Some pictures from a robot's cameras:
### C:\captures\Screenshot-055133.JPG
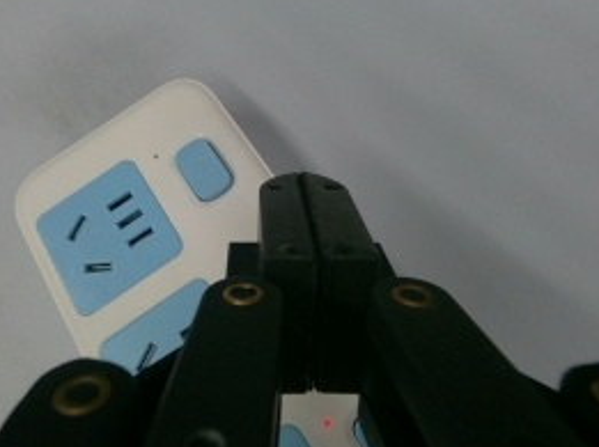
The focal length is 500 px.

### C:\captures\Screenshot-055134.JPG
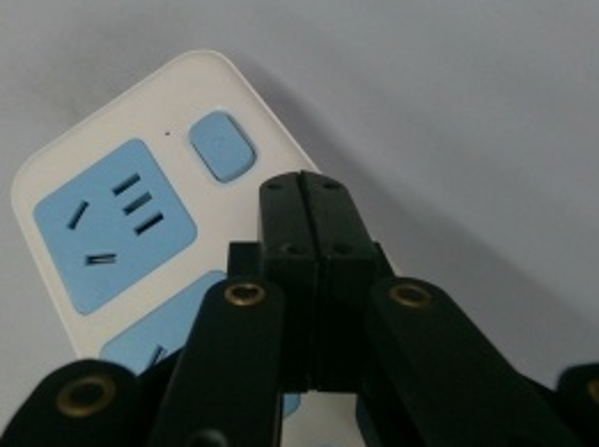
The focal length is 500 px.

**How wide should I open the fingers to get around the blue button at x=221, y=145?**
12 millimetres

